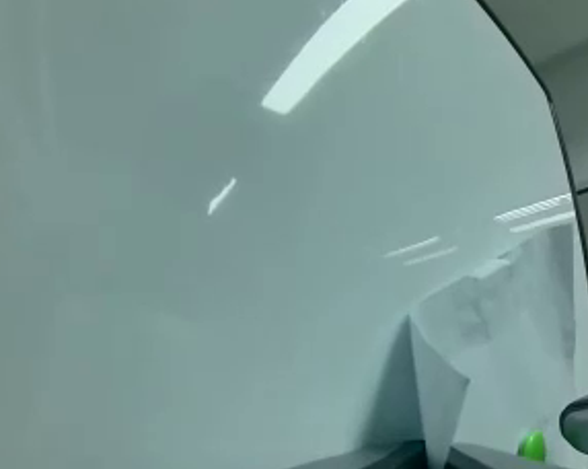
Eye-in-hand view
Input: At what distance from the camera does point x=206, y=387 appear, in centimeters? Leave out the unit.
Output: 7.2
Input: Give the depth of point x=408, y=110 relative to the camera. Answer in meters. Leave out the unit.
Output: 0.143
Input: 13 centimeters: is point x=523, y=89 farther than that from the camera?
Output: Yes.
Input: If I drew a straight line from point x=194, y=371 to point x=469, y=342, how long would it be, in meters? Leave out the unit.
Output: 0.113
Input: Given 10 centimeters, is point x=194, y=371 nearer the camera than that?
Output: Yes.
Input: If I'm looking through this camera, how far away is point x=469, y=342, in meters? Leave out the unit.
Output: 0.118
